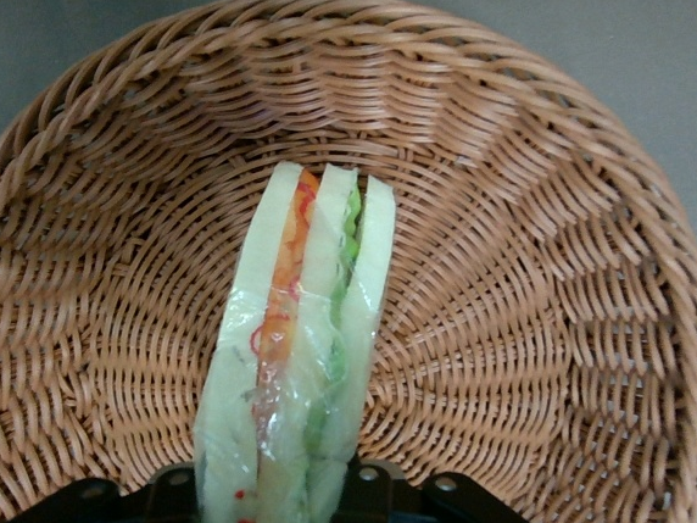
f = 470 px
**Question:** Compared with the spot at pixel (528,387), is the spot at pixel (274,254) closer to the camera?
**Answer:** Yep.

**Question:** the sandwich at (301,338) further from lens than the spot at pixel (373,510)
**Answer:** Yep.

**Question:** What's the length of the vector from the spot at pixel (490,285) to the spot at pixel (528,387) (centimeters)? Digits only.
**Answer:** 5.1

